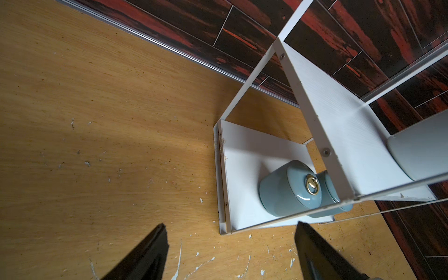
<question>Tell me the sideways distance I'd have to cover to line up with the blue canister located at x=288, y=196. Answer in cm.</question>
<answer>right by 8.7</answer>
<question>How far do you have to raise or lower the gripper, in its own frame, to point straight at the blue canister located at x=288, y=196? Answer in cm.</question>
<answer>down by 8.4</answer>
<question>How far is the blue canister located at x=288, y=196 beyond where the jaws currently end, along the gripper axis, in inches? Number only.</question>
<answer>4.3</answer>
